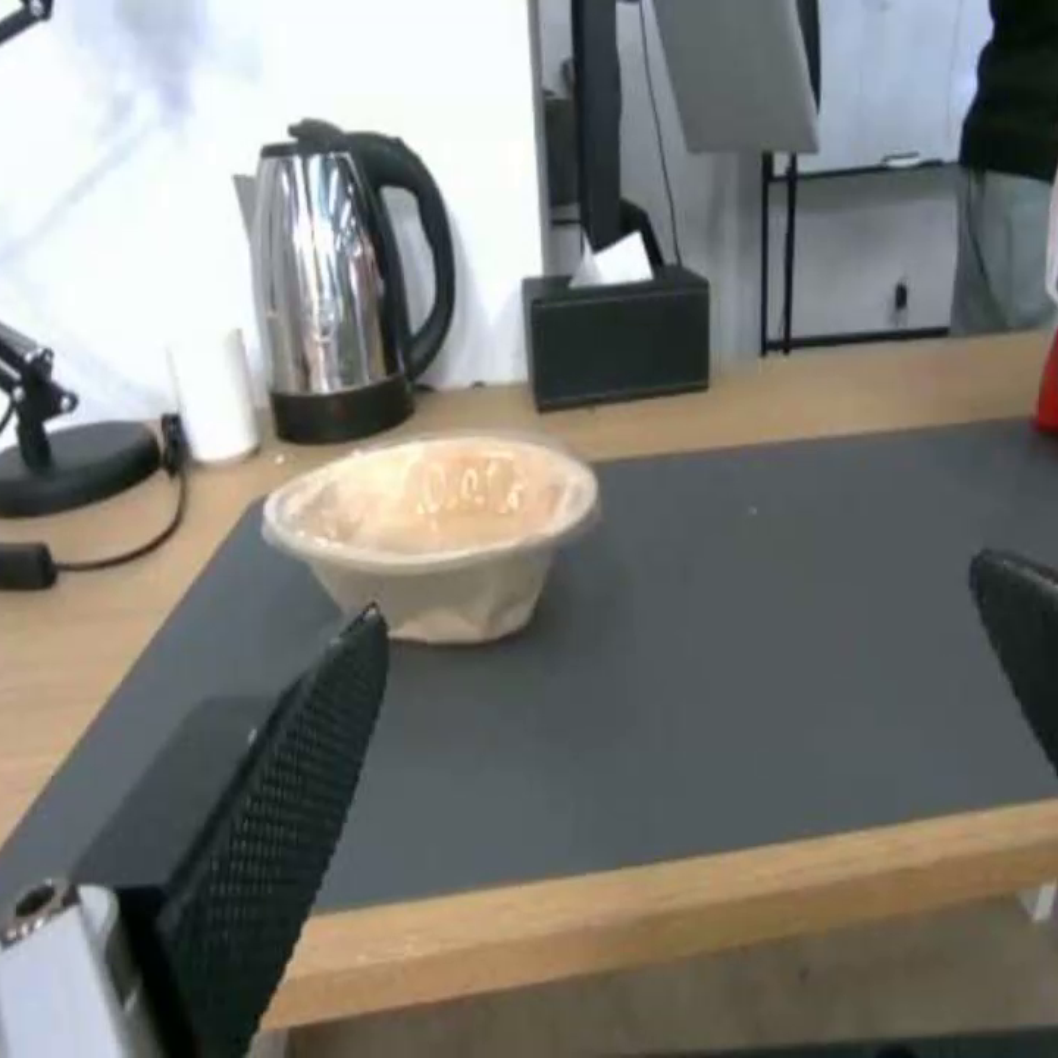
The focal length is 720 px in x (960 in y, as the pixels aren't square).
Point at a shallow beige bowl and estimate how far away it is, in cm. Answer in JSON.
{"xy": [441, 526], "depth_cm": 47.7}
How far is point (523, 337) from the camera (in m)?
0.87
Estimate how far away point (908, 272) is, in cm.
318.5
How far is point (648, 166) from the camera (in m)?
2.80
